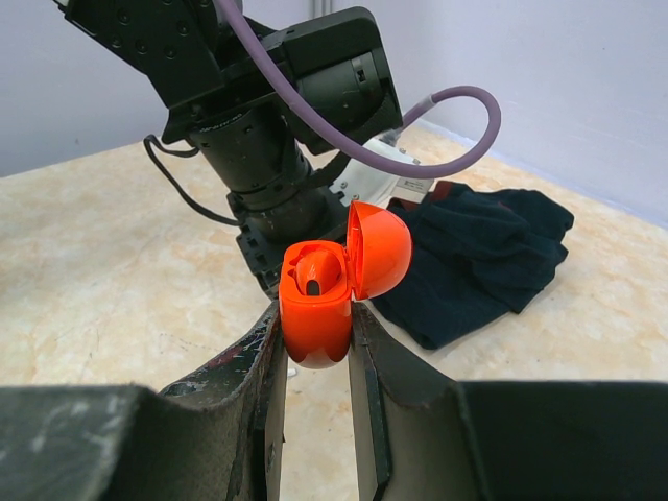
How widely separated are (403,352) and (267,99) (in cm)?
17.5

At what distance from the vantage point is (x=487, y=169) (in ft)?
2.130

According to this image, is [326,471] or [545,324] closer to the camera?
[326,471]

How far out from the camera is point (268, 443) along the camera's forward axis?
3.24 inches

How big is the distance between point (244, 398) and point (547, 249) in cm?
40.0

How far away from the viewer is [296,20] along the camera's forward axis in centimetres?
84.2

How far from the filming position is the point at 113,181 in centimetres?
58.5

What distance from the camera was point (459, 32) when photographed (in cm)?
66.5

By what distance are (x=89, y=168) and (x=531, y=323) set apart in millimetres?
636

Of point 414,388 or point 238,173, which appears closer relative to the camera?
point 414,388

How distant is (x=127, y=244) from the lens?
1.555 ft

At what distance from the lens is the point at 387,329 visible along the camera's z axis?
387mm

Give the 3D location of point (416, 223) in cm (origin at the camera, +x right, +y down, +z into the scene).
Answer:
(8.4, -3.1, 41.7)

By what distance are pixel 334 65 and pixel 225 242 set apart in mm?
304

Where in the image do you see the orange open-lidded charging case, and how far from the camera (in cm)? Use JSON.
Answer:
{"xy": [316, 297], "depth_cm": 10.9}

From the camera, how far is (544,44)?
1.886ft

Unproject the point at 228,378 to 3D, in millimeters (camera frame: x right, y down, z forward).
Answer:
(-21, 25, 81)

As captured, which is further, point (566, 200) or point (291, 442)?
point (566, 200)
